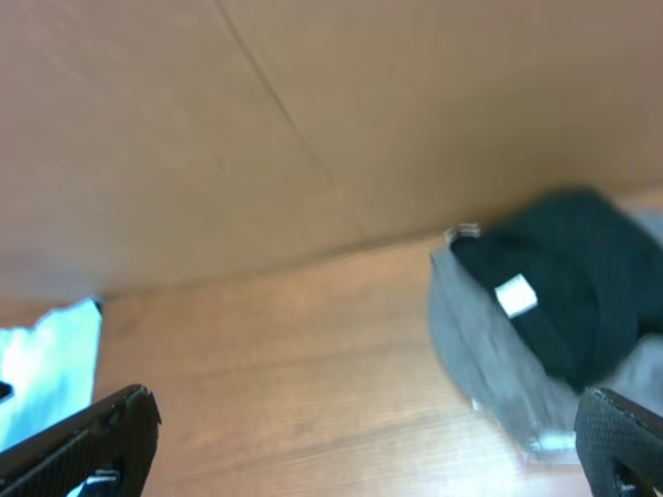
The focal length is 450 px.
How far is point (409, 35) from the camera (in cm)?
40.2
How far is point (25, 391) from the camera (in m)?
0.752
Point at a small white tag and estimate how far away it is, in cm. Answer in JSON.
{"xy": [515, 296], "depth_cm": 47.2}
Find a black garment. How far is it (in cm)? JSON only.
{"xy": [616, 291], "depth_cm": 42.5}
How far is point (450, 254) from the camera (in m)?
0.544
